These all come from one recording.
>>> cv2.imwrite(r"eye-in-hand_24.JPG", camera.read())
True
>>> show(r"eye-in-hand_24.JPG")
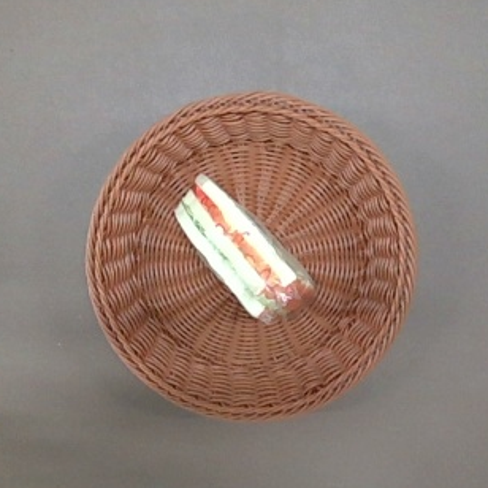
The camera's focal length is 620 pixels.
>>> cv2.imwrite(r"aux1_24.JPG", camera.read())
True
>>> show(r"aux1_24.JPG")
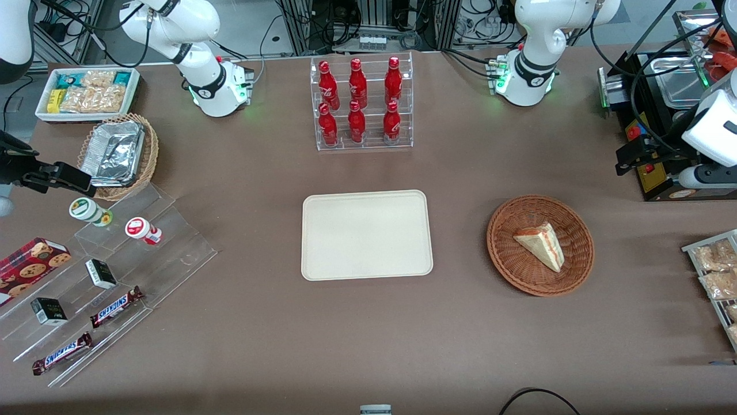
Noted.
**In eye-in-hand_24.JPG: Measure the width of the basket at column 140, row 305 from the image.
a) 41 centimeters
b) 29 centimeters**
b

